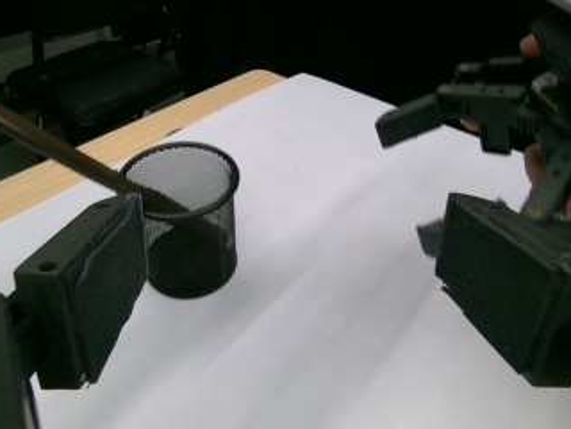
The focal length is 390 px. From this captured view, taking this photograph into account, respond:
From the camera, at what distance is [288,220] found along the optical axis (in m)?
0.398

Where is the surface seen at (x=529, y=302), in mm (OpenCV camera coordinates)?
(46, 17, 74)

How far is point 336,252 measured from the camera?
14.62 inches

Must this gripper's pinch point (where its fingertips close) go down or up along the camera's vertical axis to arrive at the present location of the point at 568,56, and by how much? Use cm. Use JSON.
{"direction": "up", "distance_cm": 7.8}

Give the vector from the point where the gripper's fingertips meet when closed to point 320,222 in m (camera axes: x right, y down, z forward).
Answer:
(0.030, 0.002, 0.287)

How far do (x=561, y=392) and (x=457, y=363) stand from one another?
0.233 feet

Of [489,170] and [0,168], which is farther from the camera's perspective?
[0,168]

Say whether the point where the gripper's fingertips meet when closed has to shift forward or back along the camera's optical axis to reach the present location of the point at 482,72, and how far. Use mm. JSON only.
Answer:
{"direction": "forward", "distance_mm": 133}

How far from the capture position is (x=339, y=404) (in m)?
0.269

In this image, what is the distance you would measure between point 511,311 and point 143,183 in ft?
0.917

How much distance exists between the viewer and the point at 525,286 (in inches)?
2.96

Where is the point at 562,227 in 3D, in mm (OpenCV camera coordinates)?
(120, 6, 172)

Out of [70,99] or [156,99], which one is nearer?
[70,99]

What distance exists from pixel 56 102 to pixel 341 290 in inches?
36.35

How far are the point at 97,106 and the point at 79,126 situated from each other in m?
0.070

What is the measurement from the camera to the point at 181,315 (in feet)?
1.019

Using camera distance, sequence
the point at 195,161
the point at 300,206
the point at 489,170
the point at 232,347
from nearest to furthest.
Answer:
the point at 232,347, the point at 195,161, the point at 300,206, the point at 489,170

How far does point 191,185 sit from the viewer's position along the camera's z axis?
0.332 meters

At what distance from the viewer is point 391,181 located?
0.457m

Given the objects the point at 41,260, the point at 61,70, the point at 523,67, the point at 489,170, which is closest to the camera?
the point at 41,260

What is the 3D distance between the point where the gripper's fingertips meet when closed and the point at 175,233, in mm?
174

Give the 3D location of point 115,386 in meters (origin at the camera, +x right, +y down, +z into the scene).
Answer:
(-0.120, 0.122, 0.265)

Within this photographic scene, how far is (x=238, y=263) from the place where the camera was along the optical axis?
1.160 feet

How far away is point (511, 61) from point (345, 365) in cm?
22.9

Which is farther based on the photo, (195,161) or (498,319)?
(195,161)

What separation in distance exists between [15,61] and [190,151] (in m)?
1.508

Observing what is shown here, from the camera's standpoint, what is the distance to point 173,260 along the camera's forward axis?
28.8cm
